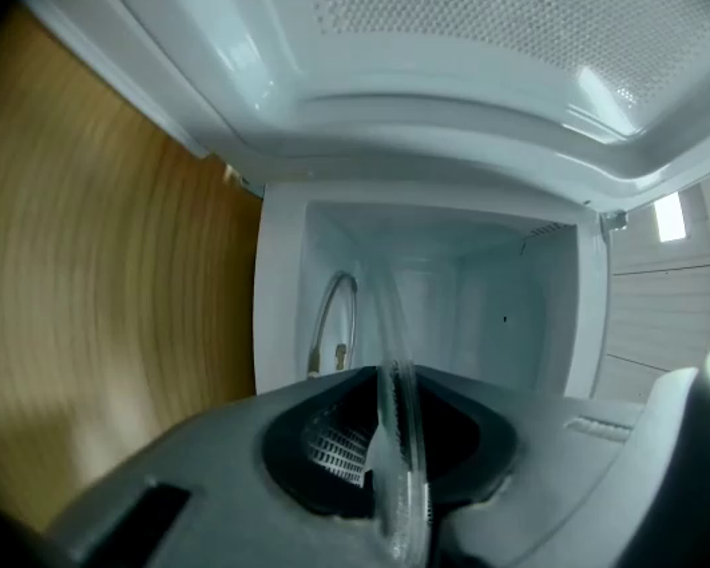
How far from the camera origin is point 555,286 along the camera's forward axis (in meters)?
0.103

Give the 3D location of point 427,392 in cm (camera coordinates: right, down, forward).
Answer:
(2.9, 4.5, 7.5)

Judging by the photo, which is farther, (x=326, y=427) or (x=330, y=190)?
(x=330, y=190)

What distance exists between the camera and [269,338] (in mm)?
109

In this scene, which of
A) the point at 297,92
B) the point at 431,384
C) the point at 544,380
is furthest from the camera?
the point at 544,380

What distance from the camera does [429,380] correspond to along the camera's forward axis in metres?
0.078

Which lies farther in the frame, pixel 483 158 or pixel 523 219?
pixel 523 219

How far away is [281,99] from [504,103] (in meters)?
0.078

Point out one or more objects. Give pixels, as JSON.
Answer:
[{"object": "glass turntable plate", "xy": [400, 493]}]

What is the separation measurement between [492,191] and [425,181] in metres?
0.036

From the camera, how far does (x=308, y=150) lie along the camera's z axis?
0.075 m

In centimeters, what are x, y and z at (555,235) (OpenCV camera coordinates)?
(13.6, -3.2, 9.8)

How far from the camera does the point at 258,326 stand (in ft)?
0.357

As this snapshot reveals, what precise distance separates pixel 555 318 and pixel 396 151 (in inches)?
5.92

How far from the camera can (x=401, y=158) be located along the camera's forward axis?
0.074m

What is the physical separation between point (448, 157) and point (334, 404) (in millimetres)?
107

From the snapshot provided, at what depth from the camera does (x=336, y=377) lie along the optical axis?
0.301ft

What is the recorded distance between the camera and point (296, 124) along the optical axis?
61mm
